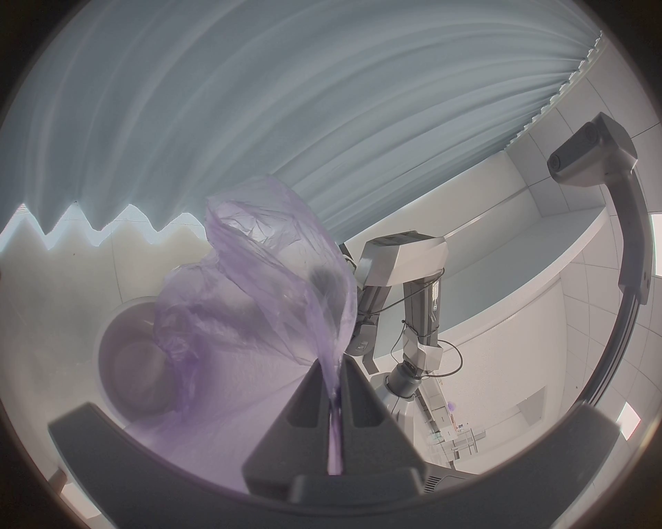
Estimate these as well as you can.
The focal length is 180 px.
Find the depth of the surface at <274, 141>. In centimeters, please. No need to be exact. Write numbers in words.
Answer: Forty-five centimetres
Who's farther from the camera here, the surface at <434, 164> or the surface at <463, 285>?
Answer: The surface at <463, 285>
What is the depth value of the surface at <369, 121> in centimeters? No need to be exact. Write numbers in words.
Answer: Fifty-one centimetres
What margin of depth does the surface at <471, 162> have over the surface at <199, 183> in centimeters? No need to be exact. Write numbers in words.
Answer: Ninety-seven centimetres
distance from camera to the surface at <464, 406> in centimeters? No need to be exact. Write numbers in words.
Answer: One hundred sixty-four centimetres
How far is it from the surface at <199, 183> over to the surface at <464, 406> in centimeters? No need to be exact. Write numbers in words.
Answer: Three hundred thirty-five centimetres
